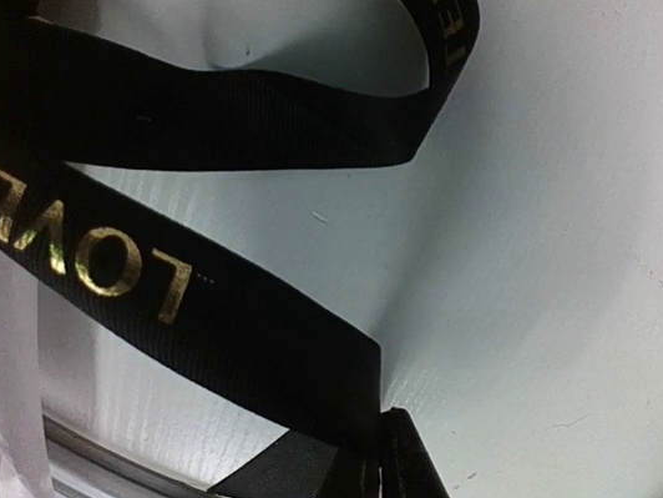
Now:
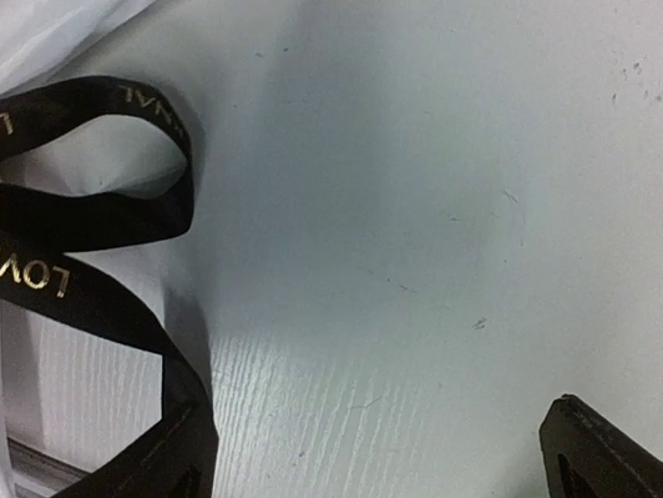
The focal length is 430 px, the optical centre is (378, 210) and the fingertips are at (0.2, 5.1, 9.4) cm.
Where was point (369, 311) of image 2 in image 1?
[617, 308]
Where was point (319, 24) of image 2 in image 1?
out of view
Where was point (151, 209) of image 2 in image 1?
[360, 114]
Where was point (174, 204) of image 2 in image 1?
[405, 114]
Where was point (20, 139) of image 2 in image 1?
out of view
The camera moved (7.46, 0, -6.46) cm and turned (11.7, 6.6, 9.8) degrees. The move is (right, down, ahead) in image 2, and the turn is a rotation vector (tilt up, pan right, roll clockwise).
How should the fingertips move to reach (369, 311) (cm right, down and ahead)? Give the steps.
Match in image 1: (617, 308)
Lens distortion: too large to triangulate
Depth ≈ 18.8 cm
Right of the camera = (x - centre x) × depth / focal length = (369 - 378) × 18.8 / 430 = -0.4 cm
Down from the camera = (y - centre y) × depth / focal length = (311 - 210) × 18.8 / 430 = 4.4 cm
From the fingertips = (right, down, depth) - fingertips = (-0.4, 4.4, 18.8) - (0.2, 5.1, 9.4) = (-0.6, -0.7, 9.4) cm
Would closing now pinch that exact spot? no
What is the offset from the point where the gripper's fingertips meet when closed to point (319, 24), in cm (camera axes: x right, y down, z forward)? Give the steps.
Match in image 1: out of view, so can't triangulate
Depth ≈ 18.2 cm
Right of the camera ≈ -2.7 cm
Down from the camera ≈ -8.4 cm
From the fingertips = (right, down, depth) - fingertips = (-2.7, -8.4, 18.2) - (0.2, 5.1, 9.4) = (-2.9, -13.5, 8.8) cm
Would closing now pinch that exact spot? no
